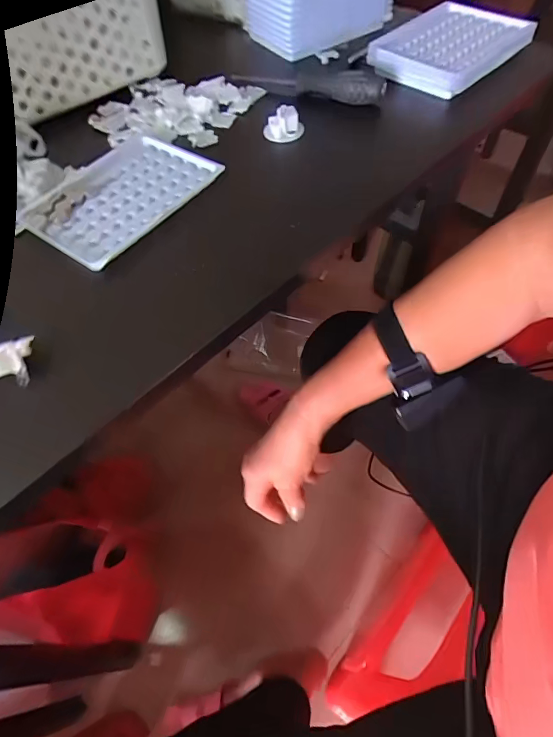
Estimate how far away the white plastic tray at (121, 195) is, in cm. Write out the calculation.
Edge pixels: (20, 221), (223, 166)
Real size ≈ 15.8 cm
Size in the image = sqrt((223 - 20)^2 + (221 - 166)^2) = 210 px
Focal length ≈ 420 px
Distance = focal length * real size / size in the image = 420 * 15.8 / 210 = 31.6 cm
